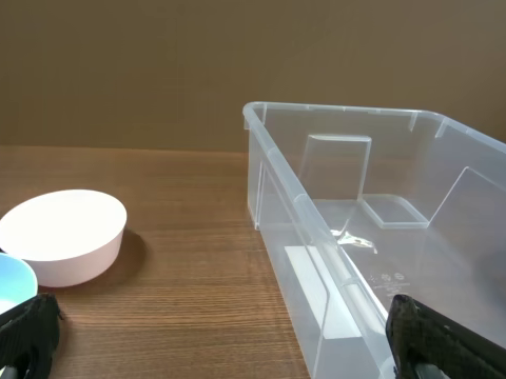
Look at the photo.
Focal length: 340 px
In the frame, are the jaws right or left of the small bowl at (59, 232)?
right

Moving forward 600 mm, would the gripper's fingertips go farther than the small bowl at (59, 232)? Answer yes or no.
Yes.

